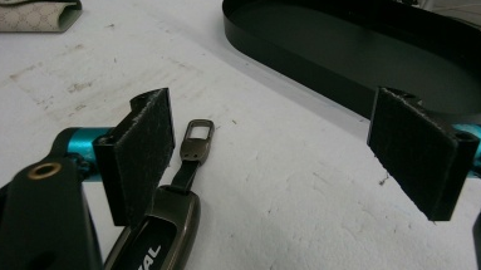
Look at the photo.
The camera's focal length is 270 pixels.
### Looking at the frame, which way is the metal clip from the car key, up or down?
up

### To reach the grey monogrammed key pouch, does the metal clip need to go left or right, judging by the image?
left

### Is the metal clip narrow enough for a parallel gripper with a 0.3 in stroke? Write 1 for yes and 0 for no.
0

### Thinking about the metal clip, would the grey monogrammed key pouch need to go farther away from the camera or closer to the camera to end up in the same spot?
closer

### Tell me whether the car key is left or right of the grey monogrammed key pouch in the image.
right

### In comparison to the grey monogrammed key pouch, how is the car key placed relative to the camera: farther or closer?
closer

### With the grey monogrammed key pouch as the fixed target, is the metal clip moved down or up in the image?
up

